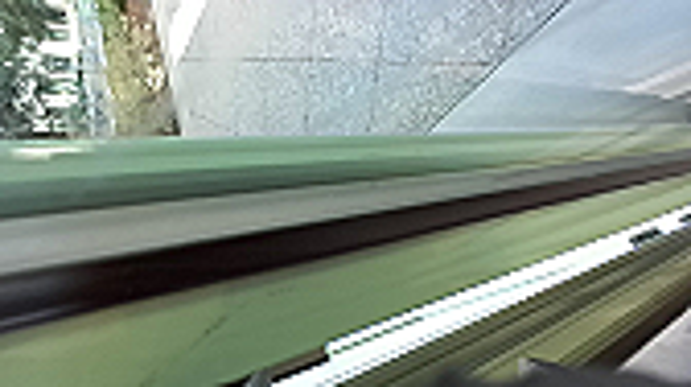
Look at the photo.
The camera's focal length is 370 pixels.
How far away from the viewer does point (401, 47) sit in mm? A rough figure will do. roughly 1321mm
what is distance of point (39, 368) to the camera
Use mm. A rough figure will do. roughly 132mm
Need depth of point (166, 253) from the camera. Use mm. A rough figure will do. roughly 155mm
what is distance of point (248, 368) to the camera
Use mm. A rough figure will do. roughly 170mm
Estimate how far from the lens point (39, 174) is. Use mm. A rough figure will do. roughly 153mm
